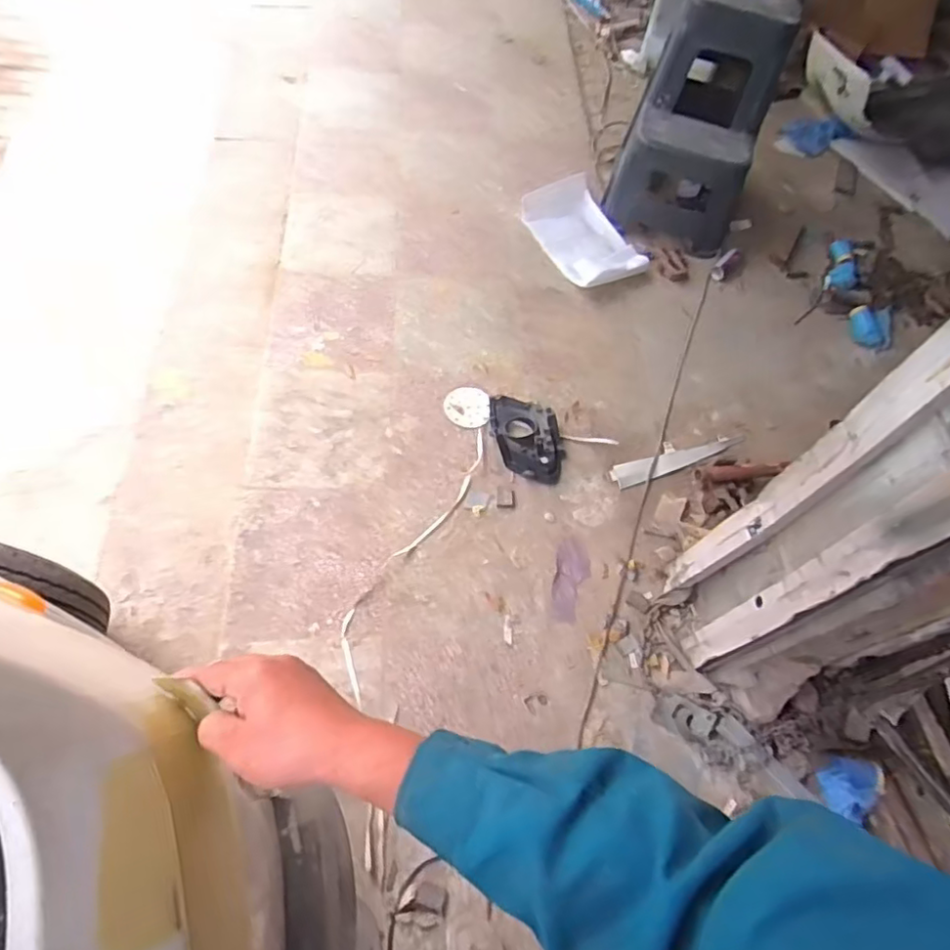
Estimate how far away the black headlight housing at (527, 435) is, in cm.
177.5
